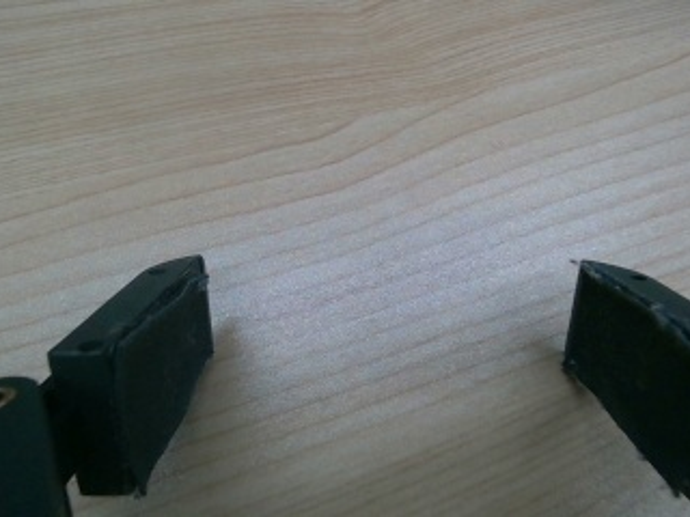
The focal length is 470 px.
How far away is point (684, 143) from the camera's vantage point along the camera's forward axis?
139 mm

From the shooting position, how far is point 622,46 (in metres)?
0.157

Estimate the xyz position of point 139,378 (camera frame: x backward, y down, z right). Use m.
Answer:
(-0.067, 0.017, -0.030)

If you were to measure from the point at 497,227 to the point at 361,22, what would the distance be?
89mm

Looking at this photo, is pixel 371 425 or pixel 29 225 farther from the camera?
pixel 29 225

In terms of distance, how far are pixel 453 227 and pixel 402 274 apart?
0.020 m

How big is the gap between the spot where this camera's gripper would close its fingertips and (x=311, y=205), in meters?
0.032

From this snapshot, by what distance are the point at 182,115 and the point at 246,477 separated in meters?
0.103

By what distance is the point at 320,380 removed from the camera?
0.106 m

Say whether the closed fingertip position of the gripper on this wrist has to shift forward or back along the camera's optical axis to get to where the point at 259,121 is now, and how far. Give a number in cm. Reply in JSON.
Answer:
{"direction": "forward", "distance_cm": 2.6}

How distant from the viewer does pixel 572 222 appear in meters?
0.126

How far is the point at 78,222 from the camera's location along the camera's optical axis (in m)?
0.123

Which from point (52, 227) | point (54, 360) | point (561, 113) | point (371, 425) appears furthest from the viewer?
point (561, 113)

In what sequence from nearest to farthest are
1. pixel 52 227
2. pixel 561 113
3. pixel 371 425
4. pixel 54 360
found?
1. pixel 54 360
2. pixel 371 425
3. pixel 52 227
4. pixel 561 113

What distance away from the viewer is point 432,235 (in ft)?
0.404

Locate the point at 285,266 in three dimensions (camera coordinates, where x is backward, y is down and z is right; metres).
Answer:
(-0.119, 0.002, -0.015)

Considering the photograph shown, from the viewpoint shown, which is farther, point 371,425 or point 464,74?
point 464,74

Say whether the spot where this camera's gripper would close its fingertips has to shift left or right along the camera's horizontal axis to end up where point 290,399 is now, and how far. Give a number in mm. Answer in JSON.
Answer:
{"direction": "left", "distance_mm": 22}

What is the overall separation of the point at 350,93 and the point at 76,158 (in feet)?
0.270

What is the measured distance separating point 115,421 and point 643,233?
0.130 meters

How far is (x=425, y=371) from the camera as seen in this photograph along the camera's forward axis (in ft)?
0.352

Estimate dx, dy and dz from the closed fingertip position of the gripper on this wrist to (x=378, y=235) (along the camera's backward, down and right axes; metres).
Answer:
(-0.009, -0.013, -0.001)

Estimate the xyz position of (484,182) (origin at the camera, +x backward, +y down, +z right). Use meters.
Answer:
(-0.131, -0.021, 0.039)

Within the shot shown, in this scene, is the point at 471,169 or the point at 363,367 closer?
the point at 363,367

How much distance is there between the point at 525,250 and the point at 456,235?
0.059 feet

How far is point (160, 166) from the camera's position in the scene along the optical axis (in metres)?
0.132

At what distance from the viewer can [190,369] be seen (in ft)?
0.275
